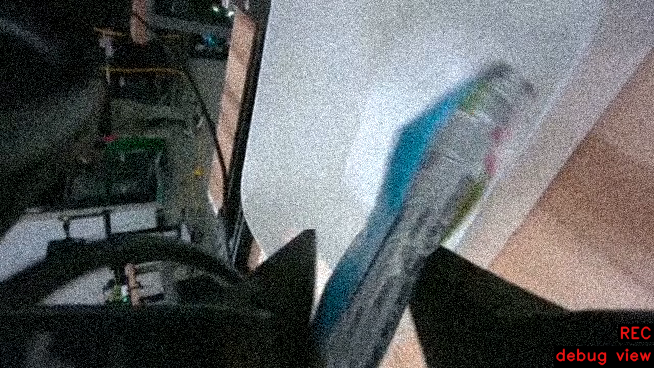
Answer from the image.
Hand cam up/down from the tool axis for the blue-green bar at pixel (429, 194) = up
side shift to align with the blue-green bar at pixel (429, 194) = 14 mm right
